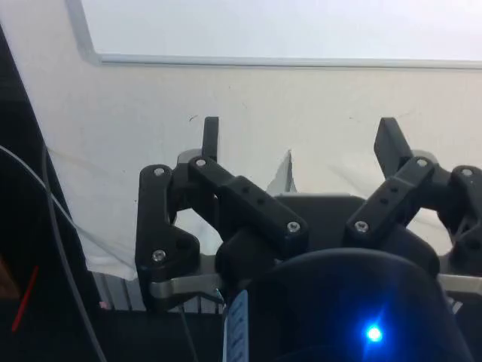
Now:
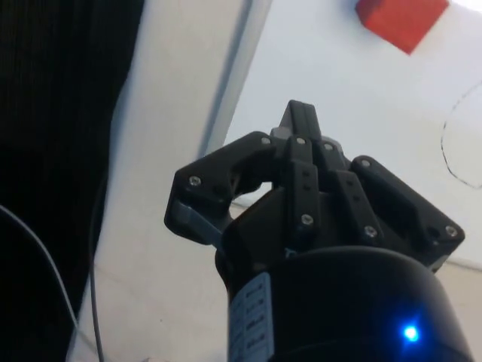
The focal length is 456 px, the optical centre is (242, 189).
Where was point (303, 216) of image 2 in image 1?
moved
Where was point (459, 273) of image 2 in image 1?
[378, 76]
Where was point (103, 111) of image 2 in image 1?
hidden
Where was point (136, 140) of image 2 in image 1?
[14, 25]
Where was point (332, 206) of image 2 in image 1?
moved
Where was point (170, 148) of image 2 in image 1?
[44, 23]
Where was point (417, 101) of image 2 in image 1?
out of view
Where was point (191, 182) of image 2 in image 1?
moved
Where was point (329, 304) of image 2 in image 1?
on the gripper
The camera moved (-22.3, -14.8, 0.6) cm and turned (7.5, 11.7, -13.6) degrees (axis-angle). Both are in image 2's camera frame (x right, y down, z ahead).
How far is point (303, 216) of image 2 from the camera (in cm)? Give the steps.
In image 1: it moved, so can't triangulate
Depth ~ 13.9 cm
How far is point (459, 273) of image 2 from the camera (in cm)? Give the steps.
In image 1: (378, 76)
Lens distortion: small
Corrected for the turn = (378, 76) rotated by (-7.5, -11.7, 13.6) degrees = (295, 163)
Parallax in x = 295 - 459 = -164 px
Pixels from centre = 295 - 242 = 53 px
Depth = (focal length * move right - pixels from centre * move ahead) / parallax = (456 * (-22.3) - 53 * 0.6) / (-164) = (-10168.8 - 31.8) / (-164) = -10200.6 / (-164) = 62.2 cm
